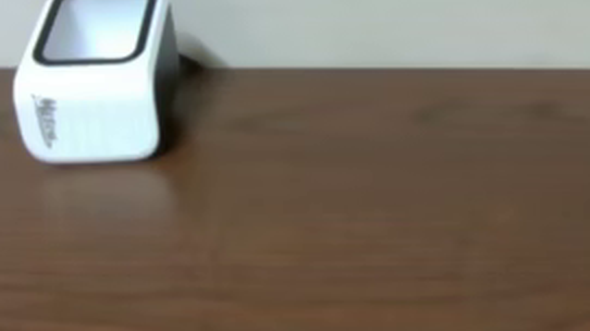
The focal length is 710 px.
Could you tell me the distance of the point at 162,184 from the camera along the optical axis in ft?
1.537

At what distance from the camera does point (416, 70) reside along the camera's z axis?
592 millimetres

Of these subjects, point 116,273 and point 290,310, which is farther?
point 116,273

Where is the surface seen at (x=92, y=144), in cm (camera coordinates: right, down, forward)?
(-12.6, -1.3, 48.7)

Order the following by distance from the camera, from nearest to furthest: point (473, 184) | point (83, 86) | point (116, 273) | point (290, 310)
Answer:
1. point (290, 310)
2. point (116, 273)
3. point (473, 184)
4. point (83, 86)

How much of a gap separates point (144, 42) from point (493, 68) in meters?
0.278

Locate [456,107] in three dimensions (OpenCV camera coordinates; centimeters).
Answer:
(12.2, -4.4, 52.5)

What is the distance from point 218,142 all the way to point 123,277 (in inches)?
5.74

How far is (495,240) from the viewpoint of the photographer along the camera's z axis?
15.04 inches

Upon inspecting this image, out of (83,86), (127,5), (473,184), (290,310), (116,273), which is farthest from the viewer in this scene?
(127,5)

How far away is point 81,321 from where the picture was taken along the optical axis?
0.366 m

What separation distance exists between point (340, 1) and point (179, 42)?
0.460ft

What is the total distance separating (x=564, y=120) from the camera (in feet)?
1.618

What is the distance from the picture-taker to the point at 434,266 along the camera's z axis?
36.9 cm

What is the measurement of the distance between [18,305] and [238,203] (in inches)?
4.97

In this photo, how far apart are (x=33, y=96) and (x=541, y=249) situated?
1.054 ft

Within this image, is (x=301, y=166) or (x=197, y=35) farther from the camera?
(x=197, y=35)

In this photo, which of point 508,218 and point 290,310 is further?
point 508,218

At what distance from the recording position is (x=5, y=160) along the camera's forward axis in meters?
0.515

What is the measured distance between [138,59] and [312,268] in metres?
0.185

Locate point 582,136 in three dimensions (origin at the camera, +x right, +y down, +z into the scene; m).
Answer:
(0.202, -0.021, 0.472)

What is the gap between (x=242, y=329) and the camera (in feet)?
1.132

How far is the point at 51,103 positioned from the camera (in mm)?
476
